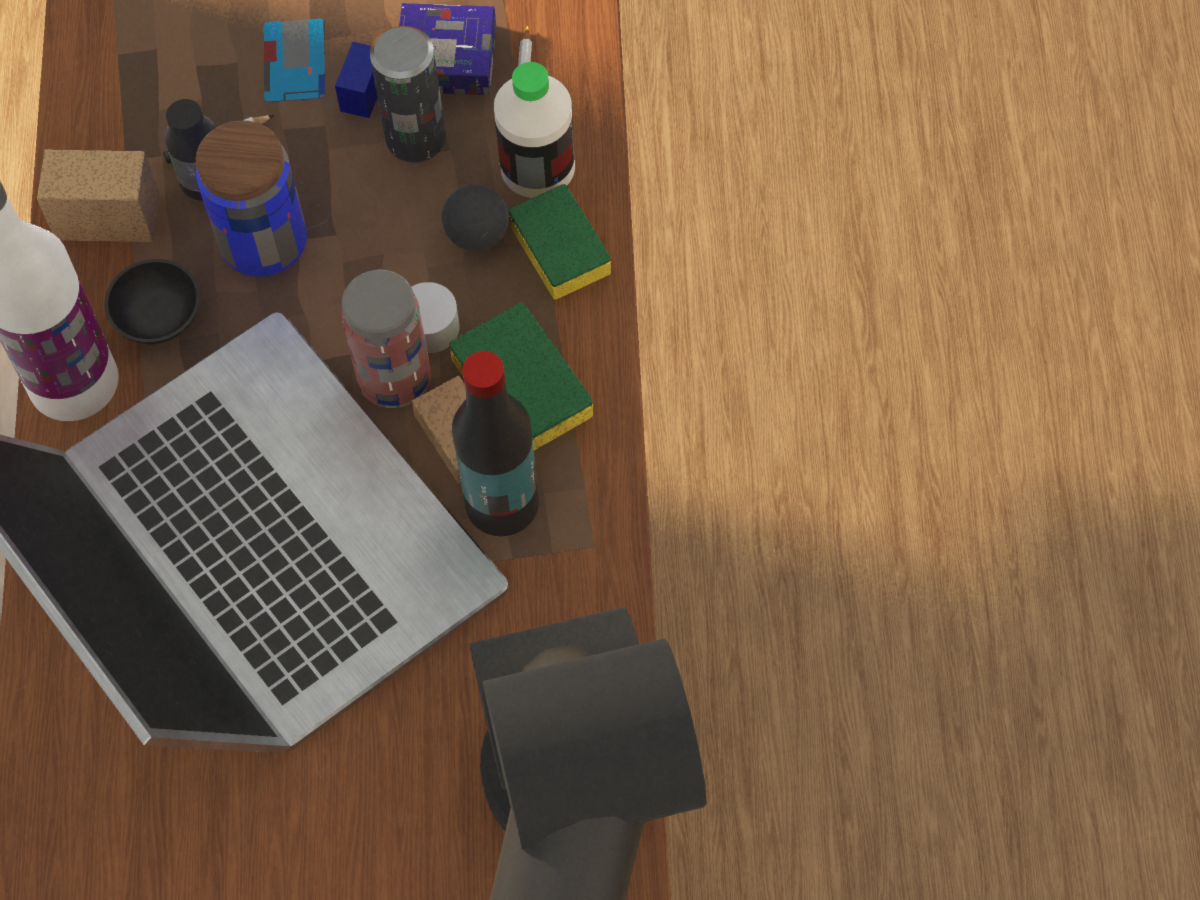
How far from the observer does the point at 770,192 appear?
9.898 ft

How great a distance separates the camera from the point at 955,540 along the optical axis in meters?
2.799

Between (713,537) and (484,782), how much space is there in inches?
41.80

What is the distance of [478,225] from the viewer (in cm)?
197.6

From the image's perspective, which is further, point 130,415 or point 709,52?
point 709,52

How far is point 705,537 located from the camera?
280.8 centimetres

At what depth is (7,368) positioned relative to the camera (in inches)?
111.41

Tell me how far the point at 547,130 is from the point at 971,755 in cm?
105.6

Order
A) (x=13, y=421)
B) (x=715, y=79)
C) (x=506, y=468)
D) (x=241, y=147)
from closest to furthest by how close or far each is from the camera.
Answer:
(x=506, y=468) → (x=241, y=147) → (x=13, y=421) → (x=715, y=79)

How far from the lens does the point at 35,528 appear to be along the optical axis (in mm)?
1761

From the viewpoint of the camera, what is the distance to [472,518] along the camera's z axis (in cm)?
189.7

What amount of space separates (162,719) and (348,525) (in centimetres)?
28.3

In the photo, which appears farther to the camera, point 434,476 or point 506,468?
point 434,476

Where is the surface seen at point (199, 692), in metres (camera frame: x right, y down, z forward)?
(-0.299, 0.181, 1.760)

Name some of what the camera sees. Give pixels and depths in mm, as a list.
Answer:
- sponge (560, 241): 1991 mm
- jar (386, 338): 1849 mm

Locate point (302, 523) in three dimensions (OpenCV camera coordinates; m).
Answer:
(-0.239, 0.059, 1.898)

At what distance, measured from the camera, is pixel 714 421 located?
2.875m

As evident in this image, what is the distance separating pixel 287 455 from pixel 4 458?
0.230m
